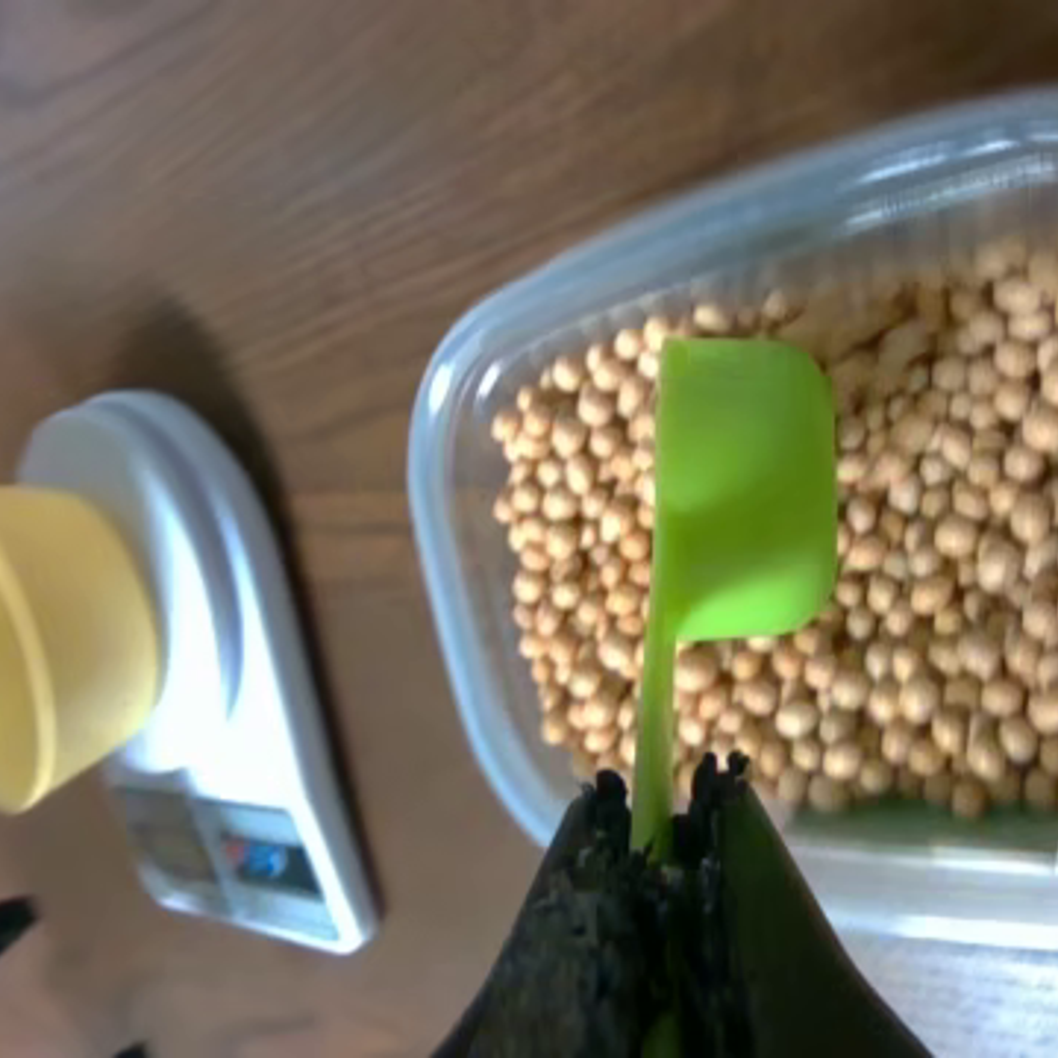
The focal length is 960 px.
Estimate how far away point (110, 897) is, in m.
0.503
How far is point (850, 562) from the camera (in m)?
0.173
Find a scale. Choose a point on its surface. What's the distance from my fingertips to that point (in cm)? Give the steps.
Where the fingertips would meet: pixel (632, 874), depth ≈ 9.5 cm
Scale: pixel (221, 777), depth ≈ 36.2 cm
Forward = object depth - fingertip depth = 36.2 - 9.5 = 26.7 cm
Right of the fingertips ≈ -15.7 cm
Down from the fingertips ≈ 6.2 cm
Straight-line distance = √(forward² + right² + down²) = √(26.7² + (-15.7)² + 6.2²) = 31.6 cm
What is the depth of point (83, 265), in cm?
39.6
